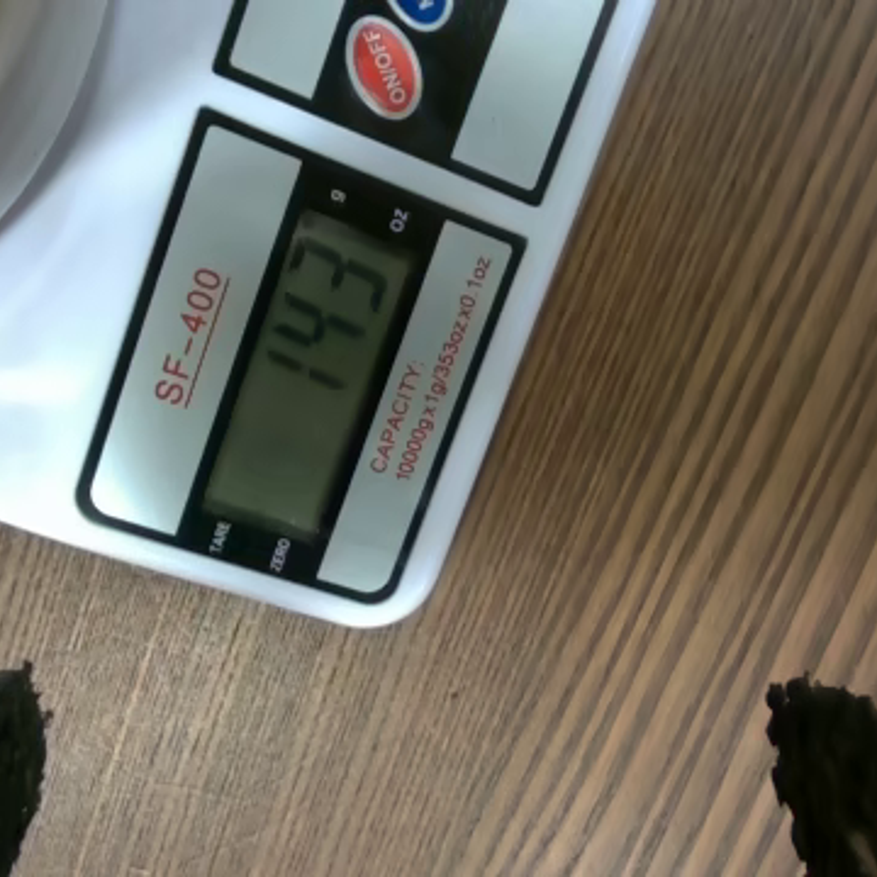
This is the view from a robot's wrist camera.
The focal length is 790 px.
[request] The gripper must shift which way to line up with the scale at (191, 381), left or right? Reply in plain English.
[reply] I'm going with left.
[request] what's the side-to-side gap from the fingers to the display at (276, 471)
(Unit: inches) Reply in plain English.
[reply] Roughly 1.0 inches left.
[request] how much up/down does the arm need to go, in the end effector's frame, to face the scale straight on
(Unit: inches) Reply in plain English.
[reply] Jog 1.0 inches up.
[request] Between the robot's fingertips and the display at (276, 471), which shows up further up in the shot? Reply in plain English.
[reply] In the shot, the display at (276, 471) appears further up.
